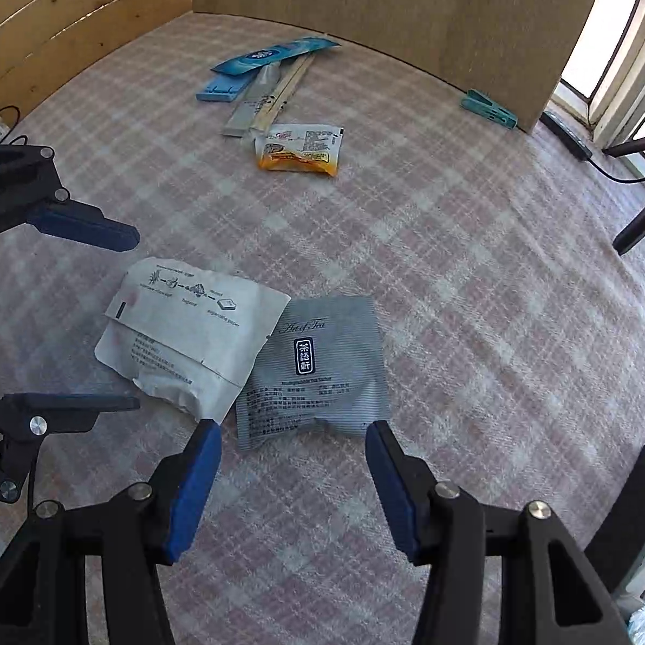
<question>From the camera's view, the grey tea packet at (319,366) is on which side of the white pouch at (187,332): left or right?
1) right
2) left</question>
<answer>1) right</answer>
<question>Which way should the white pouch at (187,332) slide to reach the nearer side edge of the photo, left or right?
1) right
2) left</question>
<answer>2) left</answer>
